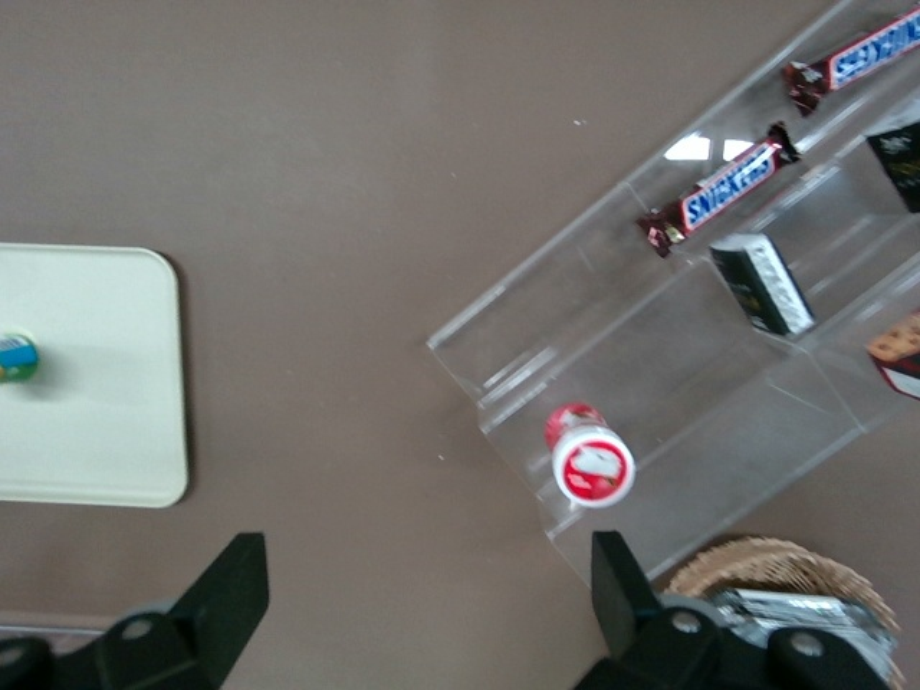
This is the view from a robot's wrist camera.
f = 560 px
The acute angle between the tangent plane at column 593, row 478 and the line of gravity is 88 degrees.
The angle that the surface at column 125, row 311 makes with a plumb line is 90 degrees.
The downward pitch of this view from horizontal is 81 degrees.
